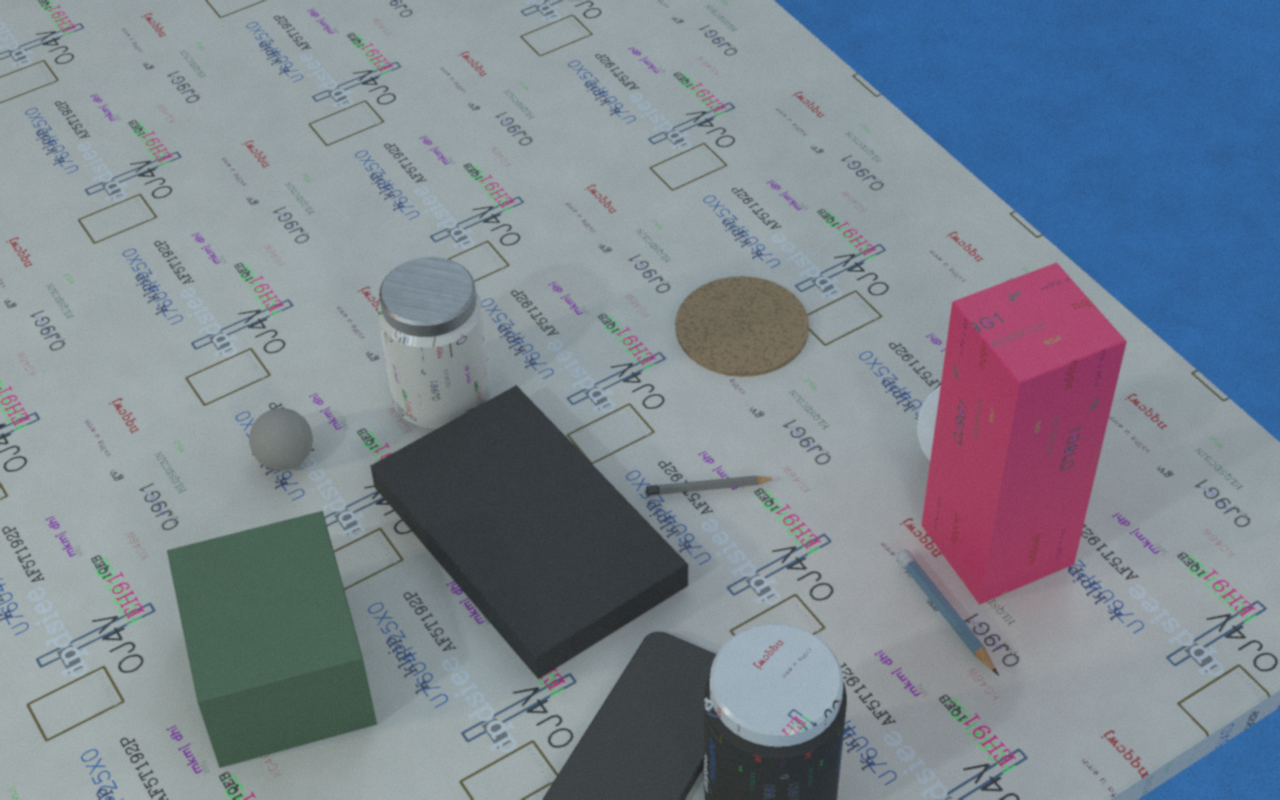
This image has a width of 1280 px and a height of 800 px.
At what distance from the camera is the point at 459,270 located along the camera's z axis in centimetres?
135.3

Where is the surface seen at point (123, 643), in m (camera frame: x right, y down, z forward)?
(-0.331, 0.156, 1.288)

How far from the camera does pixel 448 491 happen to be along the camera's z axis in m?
1.333

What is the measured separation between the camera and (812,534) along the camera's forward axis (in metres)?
1.335

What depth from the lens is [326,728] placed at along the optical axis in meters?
1.229

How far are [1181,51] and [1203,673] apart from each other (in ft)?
5.753

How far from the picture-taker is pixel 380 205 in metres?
1.555

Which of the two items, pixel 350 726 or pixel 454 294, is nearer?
pixel 350 726

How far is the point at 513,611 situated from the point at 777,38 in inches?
24.85

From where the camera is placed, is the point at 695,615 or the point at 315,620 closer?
the point at 315,620

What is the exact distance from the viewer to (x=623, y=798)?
3.925ft

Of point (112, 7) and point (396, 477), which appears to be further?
point (112, 7)

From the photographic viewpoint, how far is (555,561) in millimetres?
1293

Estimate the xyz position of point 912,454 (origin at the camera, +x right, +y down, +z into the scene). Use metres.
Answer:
(0.187, 0.037, 1.379)

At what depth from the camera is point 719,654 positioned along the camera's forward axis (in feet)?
3.684

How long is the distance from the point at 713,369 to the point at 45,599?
48.1cm

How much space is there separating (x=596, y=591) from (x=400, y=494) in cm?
15.4
